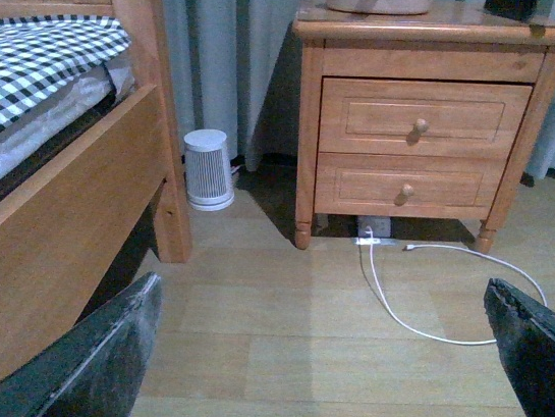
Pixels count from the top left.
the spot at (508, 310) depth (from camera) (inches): 3.6
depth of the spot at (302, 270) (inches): 35.3
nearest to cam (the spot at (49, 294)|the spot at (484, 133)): spot at (49, 294)
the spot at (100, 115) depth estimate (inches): 21.8
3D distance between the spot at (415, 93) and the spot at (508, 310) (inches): 28.4
